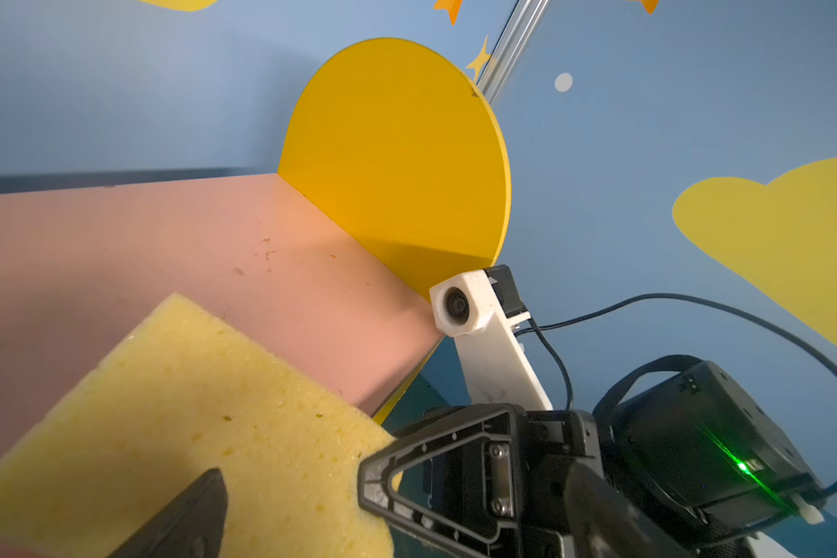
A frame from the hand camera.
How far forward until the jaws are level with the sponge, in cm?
3.0

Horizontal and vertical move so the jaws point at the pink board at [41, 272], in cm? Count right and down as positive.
-15.5, -2.5

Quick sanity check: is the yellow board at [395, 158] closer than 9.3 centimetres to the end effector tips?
Nope.

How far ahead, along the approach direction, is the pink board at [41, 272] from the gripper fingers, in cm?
7.8

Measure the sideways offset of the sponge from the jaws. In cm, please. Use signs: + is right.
-7.1

